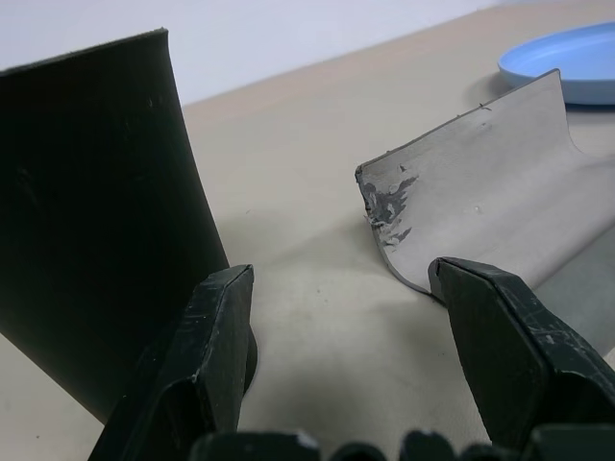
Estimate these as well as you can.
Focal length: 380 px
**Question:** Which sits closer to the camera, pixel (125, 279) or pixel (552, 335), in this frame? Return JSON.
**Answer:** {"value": "pixel (552, 335)"}

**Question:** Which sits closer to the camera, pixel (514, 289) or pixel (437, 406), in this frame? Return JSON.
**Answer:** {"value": "pixel (514, 289)"}

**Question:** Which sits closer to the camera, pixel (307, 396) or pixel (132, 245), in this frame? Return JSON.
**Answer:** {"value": "pixel (132, 245)"}

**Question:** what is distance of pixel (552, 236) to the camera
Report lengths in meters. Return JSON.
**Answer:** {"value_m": 0.16}

